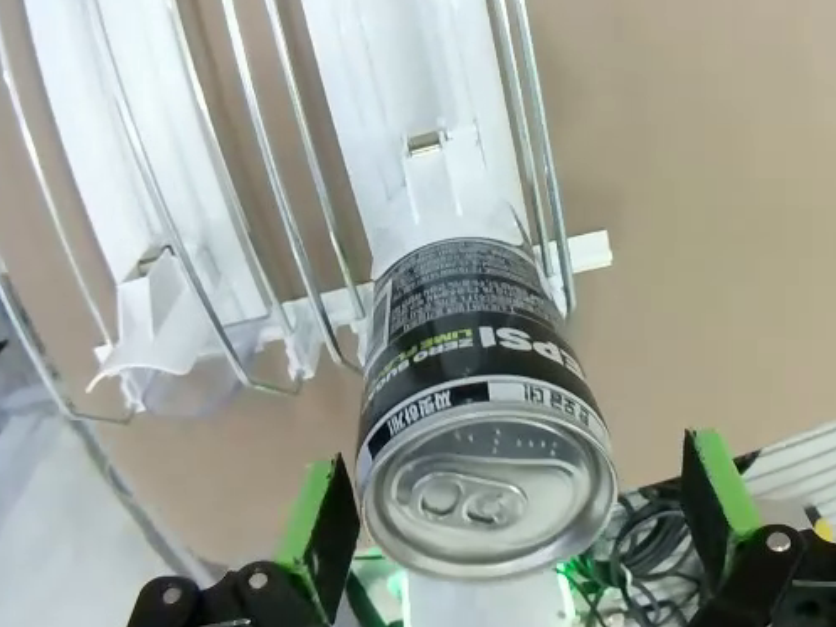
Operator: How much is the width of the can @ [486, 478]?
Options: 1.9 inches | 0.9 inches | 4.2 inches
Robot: 1.9 inches
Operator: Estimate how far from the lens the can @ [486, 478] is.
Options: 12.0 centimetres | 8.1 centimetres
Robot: 12.0 centimetres
